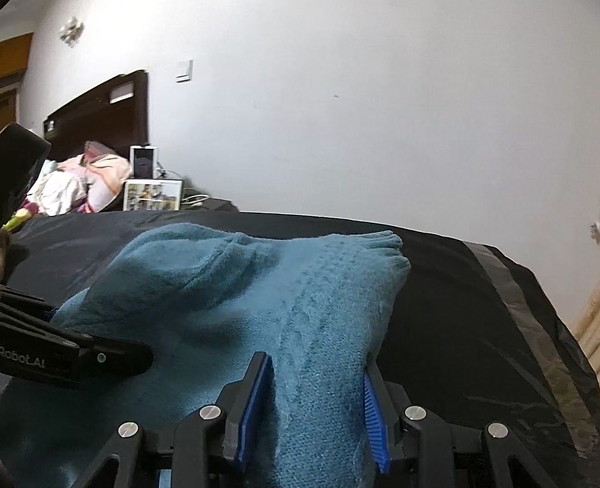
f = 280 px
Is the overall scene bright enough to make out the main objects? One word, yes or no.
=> yes
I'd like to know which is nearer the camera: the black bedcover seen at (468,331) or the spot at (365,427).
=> The spot at (365,427)
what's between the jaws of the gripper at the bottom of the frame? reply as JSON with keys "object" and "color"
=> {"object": "knitted garment", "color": "blue"}
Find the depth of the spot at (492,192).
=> 81.3 centimetres
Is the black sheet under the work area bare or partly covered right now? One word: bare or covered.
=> covered
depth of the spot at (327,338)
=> 10.8 centimetres
